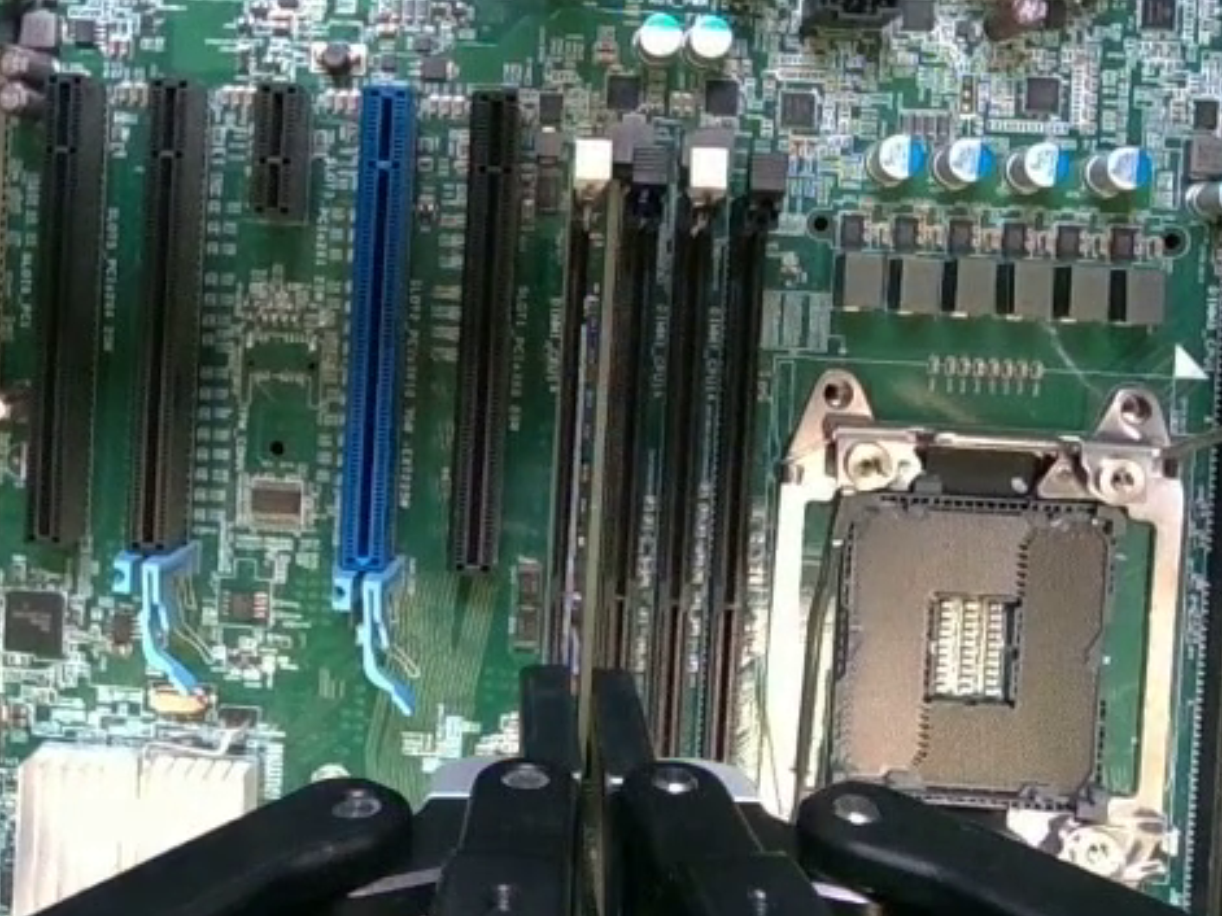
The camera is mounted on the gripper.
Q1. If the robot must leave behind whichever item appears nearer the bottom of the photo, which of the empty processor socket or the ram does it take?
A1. The ram

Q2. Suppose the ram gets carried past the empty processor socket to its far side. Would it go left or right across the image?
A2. Right

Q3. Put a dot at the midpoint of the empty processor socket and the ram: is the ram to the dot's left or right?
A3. Left

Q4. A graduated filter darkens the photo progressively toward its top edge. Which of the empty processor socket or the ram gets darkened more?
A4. The ram

